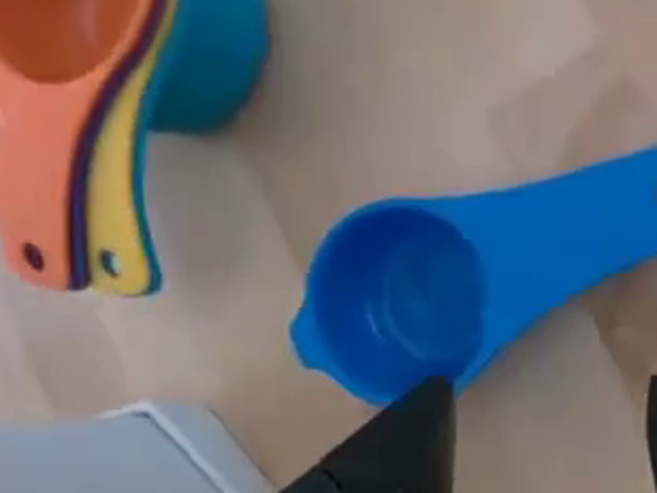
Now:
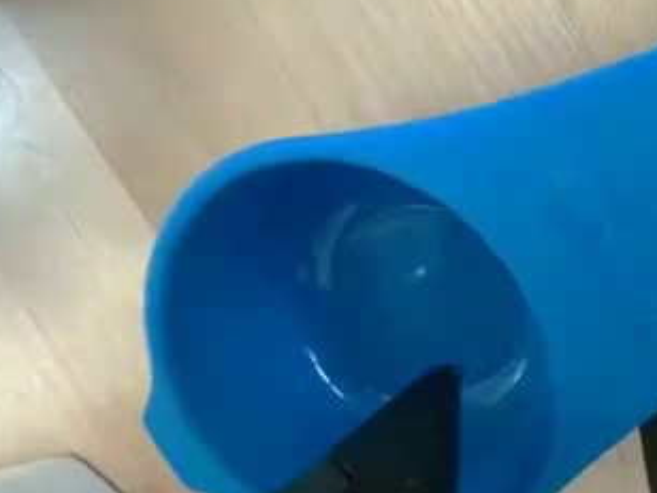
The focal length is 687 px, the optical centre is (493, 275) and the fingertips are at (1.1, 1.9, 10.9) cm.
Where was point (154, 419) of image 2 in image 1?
[298, 324]
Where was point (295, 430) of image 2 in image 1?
[367, 353]
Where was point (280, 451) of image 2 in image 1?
[359, 358]
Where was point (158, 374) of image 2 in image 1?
[308, 301]
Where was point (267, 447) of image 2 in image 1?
[352, 356]
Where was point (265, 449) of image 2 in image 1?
[351, 357]
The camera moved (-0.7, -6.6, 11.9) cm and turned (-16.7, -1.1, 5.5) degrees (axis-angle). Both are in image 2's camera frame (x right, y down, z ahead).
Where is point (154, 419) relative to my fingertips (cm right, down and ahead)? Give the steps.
In image 1: (298, 324)
Lens distortion: small
Without the rotation = (298, 324) rotated by (16.7, 1.1, -5.5) degrees = (305, 140)
Shift in y = 140 - 419 = -279 px
Pixels from centre = 140 - 275 = -135 px
Depth = (focal length * move down - pixels from centre * move ahead) / shift = (687 * (-6.6) - (-135) * 11.9) / (-279) = (-4534.2 - (-1606.5)) / (-279) = -2927.7 / (-279) = 10.5 cm
Right of the camera = (x - centre x) * depth / focal length = (154 - 493) * 10.5 / 687 = -5.2 cm
Down from the camera = (y - centre y) * depth / focal length = (419 - 275) * 10.5 / 687 = 2.2 cm
From the fingertips = (right, down, depth) - fingertips = (-5.2, 2.2, 10.5) - (1.1, 1.9, 10.9) = (-6.3, 0.3, -0.4) cm
Would the fingertips close on that exact spot? no
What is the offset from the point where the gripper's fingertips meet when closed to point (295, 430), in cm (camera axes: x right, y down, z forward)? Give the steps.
In image 1: (367, 353)
Lens distortion: small
Without the rotation = (367, 353) rotated by (16.7, 1.1, -5.5) degrees = (378, 163)
Shift in y = 163 - 430 = -267 px
Pixels from centre = 163 - 275 = -112 px
Depth = (focal length * move down - pixels from centre * move ahead) / shift = (687 * (-6.6) - (-112) * 11.9) / (-267) = (-4534.2 - (-1332.8)) / (-267) = -3201.4 / (-267) = 12.0 cm
Right of the camera = (x - centre x) * depth / focal length = (295 - 493) * 12.0 / 687 = -3.5 cm
Down from the camera = (y - centre y) * depth / focal length = (430 - 275) * 12.0 / 687 = 2.7 cm
From the fingertips = (right, down, depth) - fingertips = (-3.5, 2.7, 12.0) - (1.1, 1.9, 10.9) = (-4.6, 0.8, 1.1) cm
Would the fingertips close on that exact spot? maybe
